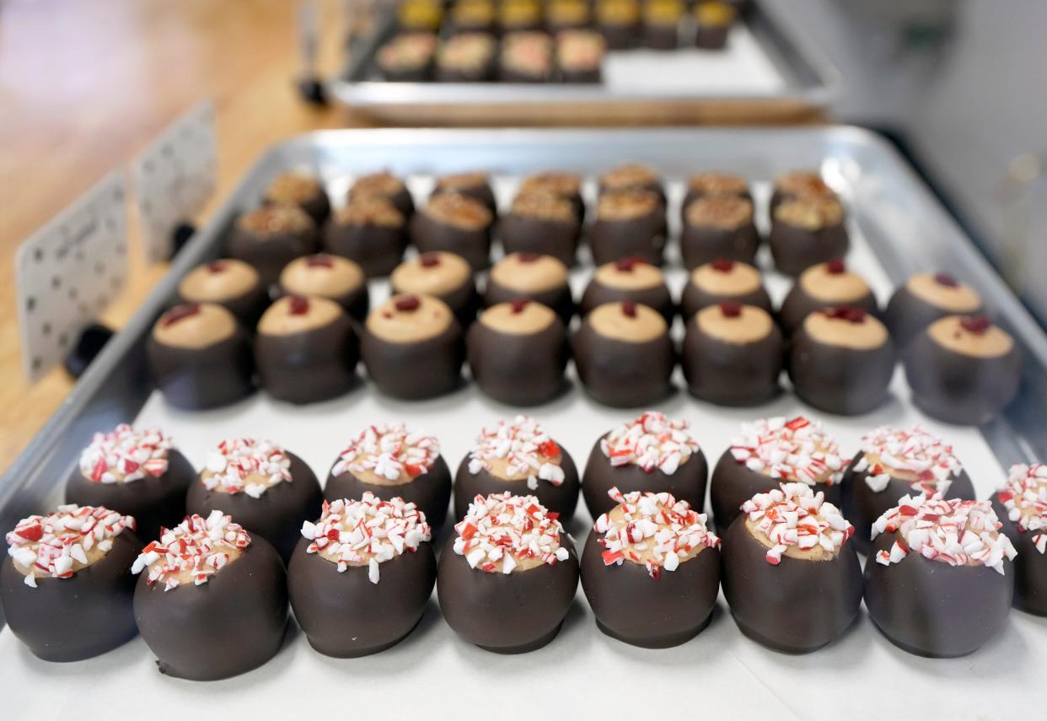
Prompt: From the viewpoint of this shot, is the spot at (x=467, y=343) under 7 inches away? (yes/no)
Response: no

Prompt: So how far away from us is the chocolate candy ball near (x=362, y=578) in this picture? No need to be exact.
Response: approx. 12 inches

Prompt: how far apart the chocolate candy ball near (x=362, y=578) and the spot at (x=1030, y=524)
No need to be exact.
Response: approx. 6 inches

